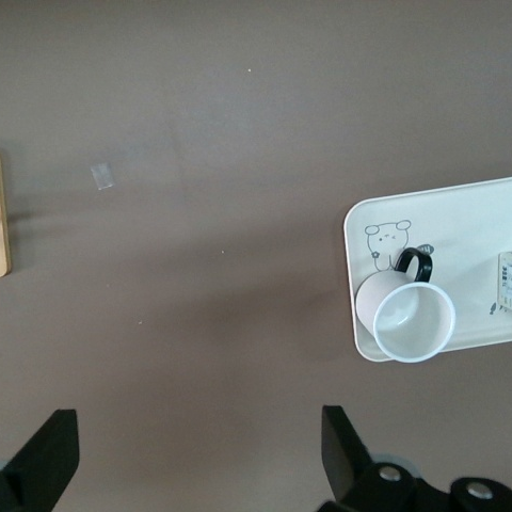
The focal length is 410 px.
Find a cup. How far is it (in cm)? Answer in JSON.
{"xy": [409, 315], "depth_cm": 55.1}
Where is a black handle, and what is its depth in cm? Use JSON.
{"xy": [425, 269], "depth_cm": 46.3}
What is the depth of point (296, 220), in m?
0.523
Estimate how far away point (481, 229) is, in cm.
52.9
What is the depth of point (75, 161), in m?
0.502
